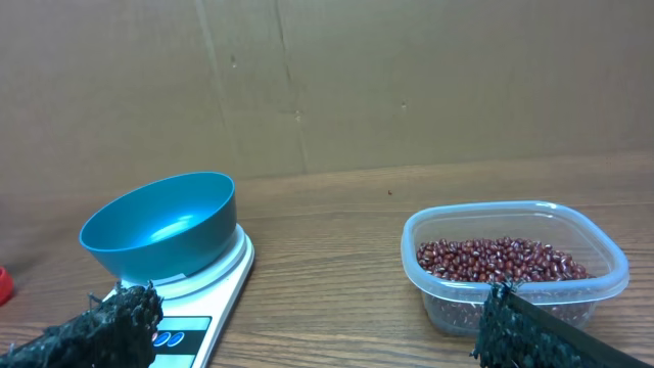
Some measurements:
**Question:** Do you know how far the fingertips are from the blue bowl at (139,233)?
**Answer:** Approximately 40.0 cm

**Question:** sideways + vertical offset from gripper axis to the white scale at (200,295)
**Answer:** 13.1 cm to the left, 18.1 cm down

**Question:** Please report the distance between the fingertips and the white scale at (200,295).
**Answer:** Approximately 29.5 cm

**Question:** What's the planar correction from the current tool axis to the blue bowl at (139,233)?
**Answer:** 23.6 cm to the left, 16.1 cm down

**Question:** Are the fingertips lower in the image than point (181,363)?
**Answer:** No

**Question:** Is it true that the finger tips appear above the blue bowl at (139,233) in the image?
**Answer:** No

